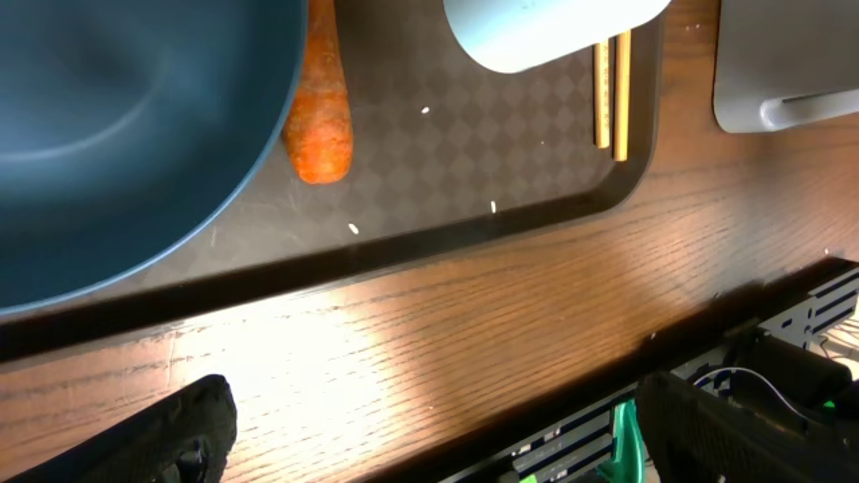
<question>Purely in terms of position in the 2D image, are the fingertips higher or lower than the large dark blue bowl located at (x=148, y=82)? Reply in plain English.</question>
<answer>The fingertips are lower in the 2D image.</answer>
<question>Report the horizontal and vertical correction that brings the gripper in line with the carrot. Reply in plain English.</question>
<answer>The end effector points straight at the carrot after shifting 45mm to the left and 36mm up.</answer>
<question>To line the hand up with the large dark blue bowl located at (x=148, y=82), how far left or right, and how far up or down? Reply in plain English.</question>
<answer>Getting the TCP in line with the large dark blue bowl takes 109mm to the left and 54mm up.</answer>
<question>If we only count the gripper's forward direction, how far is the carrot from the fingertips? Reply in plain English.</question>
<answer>The fingertips would draw even with the carrot after a forward move of 104mm.</answer>
